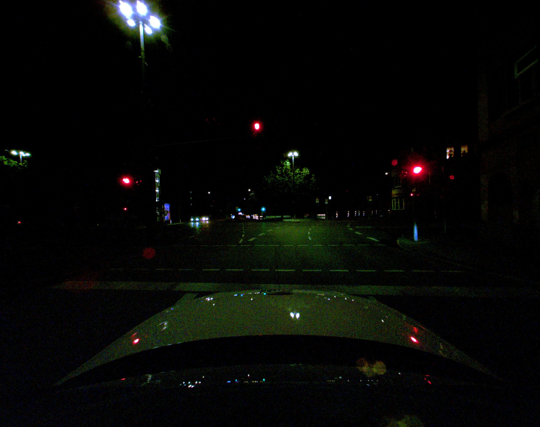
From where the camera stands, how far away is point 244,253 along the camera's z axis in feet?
25.2

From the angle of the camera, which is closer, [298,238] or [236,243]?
[236,243]

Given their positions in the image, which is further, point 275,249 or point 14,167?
point 14,167

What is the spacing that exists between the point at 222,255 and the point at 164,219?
35015mm

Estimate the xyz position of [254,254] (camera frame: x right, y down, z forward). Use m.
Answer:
(-0.70, 1.55, 7.48)

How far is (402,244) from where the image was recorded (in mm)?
8994

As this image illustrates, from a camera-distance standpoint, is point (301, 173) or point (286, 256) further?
point (301, 173)

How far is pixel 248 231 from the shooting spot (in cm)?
1732

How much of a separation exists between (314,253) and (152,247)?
7.60 metres

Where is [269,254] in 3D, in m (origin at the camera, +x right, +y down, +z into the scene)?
(-0.17, 1.54, 7.56)

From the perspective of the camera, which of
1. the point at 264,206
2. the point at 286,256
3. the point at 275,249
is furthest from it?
the point at 264,206

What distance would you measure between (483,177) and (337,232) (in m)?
7.84

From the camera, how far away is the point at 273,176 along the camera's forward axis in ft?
138

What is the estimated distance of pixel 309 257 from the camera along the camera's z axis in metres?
6.90

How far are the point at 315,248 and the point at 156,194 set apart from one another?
2889 inches

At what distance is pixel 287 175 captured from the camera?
42.3 meters

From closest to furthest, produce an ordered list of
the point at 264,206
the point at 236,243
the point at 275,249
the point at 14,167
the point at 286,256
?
the point at 286,256, the point at 275,249, the point at 236,243, the point at 14,167, the point at 264,206

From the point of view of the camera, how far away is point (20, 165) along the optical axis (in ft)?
97.5

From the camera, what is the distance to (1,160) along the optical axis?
28.9m

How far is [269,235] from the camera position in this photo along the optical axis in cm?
1359

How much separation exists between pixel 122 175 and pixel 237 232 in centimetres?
6016

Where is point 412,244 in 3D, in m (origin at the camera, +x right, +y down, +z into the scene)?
(5.94, 1.38, 8.68)

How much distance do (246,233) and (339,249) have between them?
9.15 m
